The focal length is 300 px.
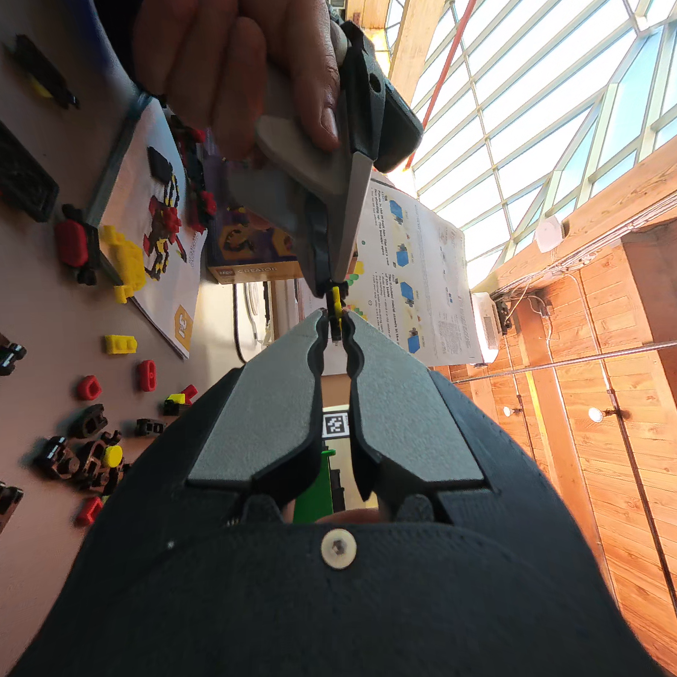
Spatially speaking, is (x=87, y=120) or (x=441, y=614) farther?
(x=87, y=120)

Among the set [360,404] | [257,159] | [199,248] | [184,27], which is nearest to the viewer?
[360,404]

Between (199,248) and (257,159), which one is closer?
(257,159)

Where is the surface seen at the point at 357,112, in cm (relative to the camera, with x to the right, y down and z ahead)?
(0.9, -11.3, 15.2)

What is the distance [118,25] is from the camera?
0.436 ft

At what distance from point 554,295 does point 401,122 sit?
3.749m

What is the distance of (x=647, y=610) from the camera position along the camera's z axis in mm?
2585

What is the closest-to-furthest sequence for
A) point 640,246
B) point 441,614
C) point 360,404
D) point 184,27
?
1. point 441,614
2. point 360,404
3. point 184,27
4. point 640,246

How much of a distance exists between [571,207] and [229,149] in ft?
20.727

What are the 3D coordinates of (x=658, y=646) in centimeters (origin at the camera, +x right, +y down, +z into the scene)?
(267.4, 258.0, 253.6)

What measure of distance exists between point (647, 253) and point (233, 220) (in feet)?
10.152

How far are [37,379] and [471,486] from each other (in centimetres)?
12.6

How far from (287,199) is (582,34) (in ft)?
22.628

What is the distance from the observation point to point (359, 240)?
422 millimetres

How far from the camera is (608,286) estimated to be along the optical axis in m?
2.652

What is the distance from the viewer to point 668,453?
230.6cm

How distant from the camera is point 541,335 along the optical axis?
3.356 m

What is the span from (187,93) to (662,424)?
11.284ft

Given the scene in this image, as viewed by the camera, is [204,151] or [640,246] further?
[640,246]

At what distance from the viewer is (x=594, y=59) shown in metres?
4.265

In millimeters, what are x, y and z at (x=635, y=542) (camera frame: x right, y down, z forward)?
(2564, 1773, 2629)

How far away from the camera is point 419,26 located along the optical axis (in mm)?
4653

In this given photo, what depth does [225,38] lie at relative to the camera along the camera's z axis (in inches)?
5.44
